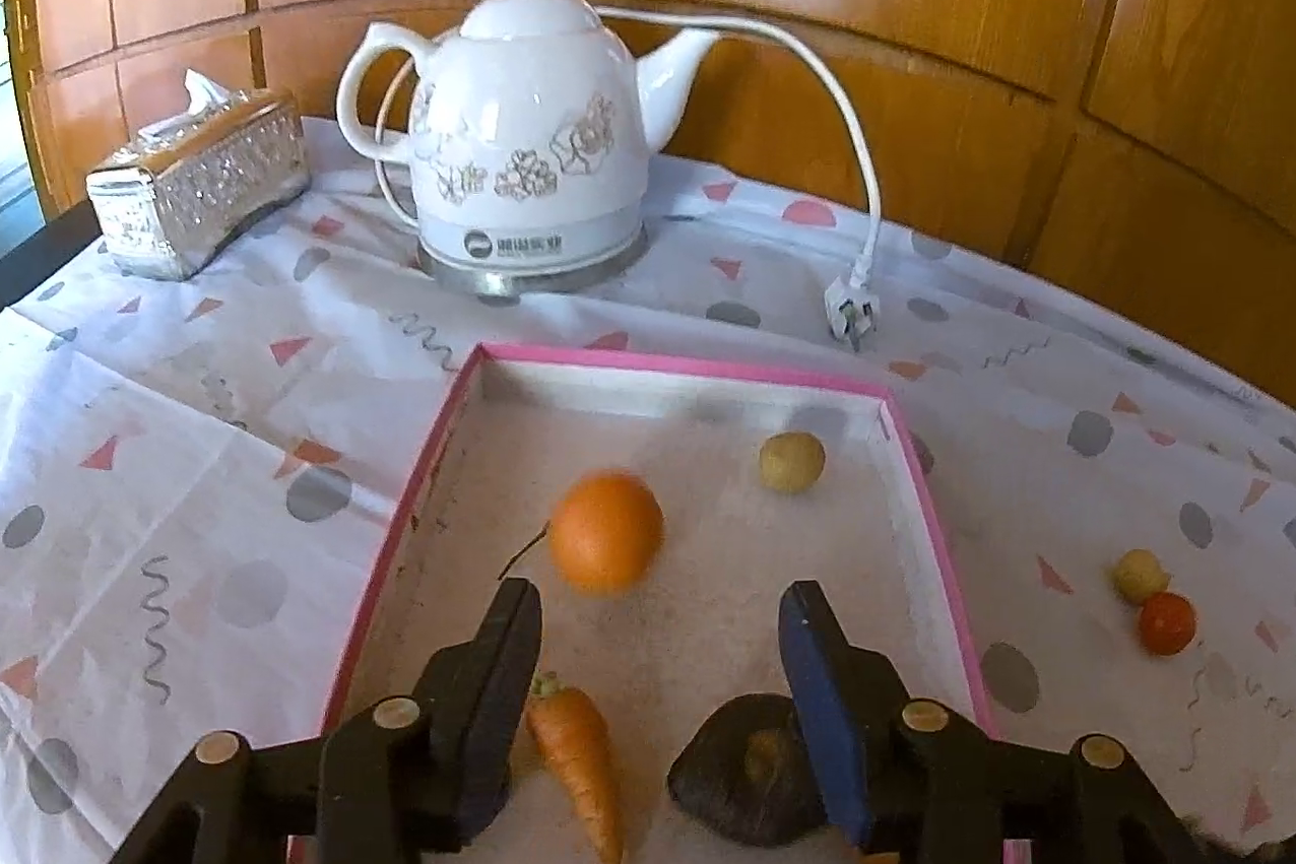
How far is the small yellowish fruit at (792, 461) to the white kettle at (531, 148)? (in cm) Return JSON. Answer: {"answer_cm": 20}
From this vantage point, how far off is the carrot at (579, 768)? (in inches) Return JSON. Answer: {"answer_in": 6}
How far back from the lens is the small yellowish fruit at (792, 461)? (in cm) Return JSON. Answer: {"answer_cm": 24}
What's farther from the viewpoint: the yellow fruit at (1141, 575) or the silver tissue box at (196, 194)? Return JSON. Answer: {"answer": "silver tissue box"}
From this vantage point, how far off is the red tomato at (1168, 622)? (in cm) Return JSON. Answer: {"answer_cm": 20}
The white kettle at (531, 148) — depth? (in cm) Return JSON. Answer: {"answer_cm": 30}
